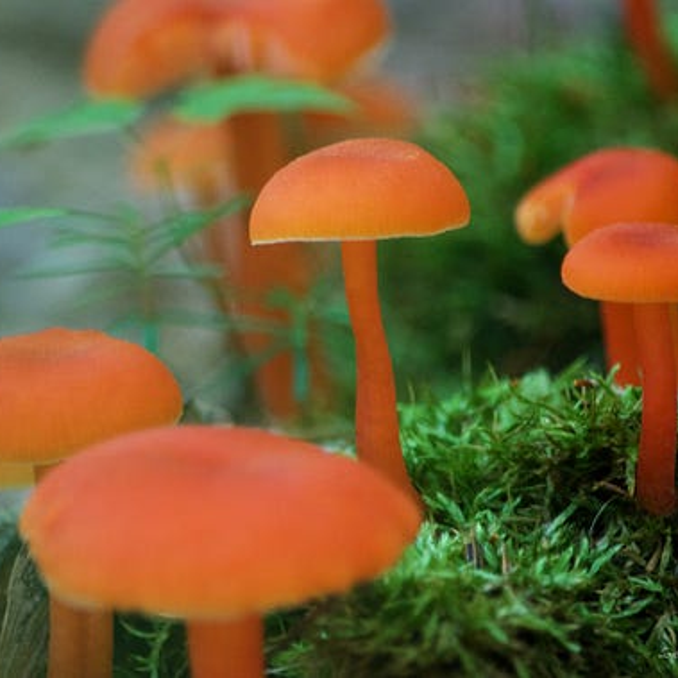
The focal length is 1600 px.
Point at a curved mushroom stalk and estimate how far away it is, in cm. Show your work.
Pixel: (372, 367)
Edge pixels: (355, 240), (410, 496)
Apparent span = √((410 − 355)² + (496 − 240)²) = 262 px
Physical span ≈ 2.2 cm
Distance = focal length × physical span / apparent span = 1600 × 2.2 / 262 = 13.4 cm
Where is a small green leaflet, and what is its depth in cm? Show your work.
Pixel: (256, 97)
Edge pixels: (176, 102), (347, 99)
Apparent span = √((347 − 176)² + (102 − 99)²) = 171 px
Physical span ≈ 2.0 cm
Distance = focal length × physical span / apparent span = 1600 × 2.0 / 171 = 18.7 cm
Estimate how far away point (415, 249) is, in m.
0.243
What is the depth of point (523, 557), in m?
0.126
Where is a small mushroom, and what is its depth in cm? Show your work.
Pixel: (360, 220)
Edge pixels: (353, 142), (399, 485)
Apparent span = √((399 − 353)² + (485 − 142)²) = 346 px
Physical span ≈ 2.7 cm
Distance = focal length × physical span / apparent span = 1600 × 2.7 / 346 = 12.5 cm
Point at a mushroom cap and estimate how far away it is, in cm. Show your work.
Pixel: (213, 523)
Edge pixels: (20, 526), (417, 519)
Apparent span = √((417 − 20)² + (526 − 519)²) = 397 px
Physical span ≈ 2.5 cm
Distance = focal length × physical span / apparent span = 1600 × 2.5 / 397 = 10.1 cm
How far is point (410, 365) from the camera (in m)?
0.232
